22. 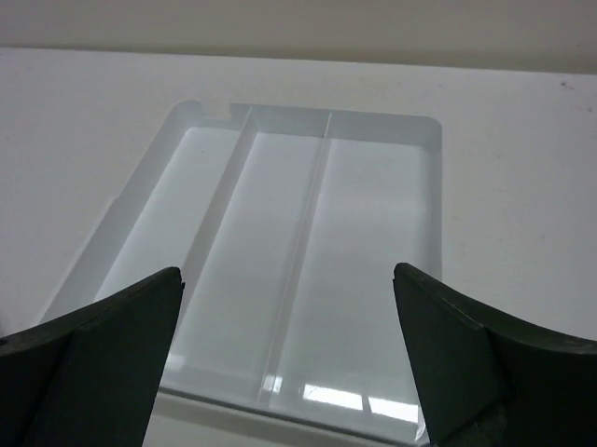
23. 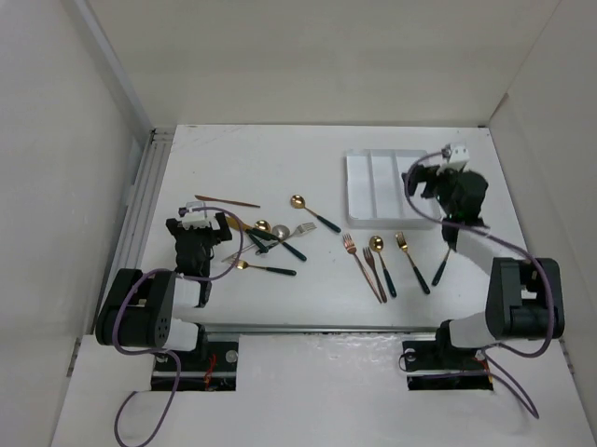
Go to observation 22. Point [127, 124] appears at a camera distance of 41.4 centimetres.
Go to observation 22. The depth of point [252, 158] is 35.9 centimetres.
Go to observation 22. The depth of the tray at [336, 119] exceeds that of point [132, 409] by 24.8 centimetres.
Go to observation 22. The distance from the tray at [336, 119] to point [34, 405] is 32.7 centimetres.
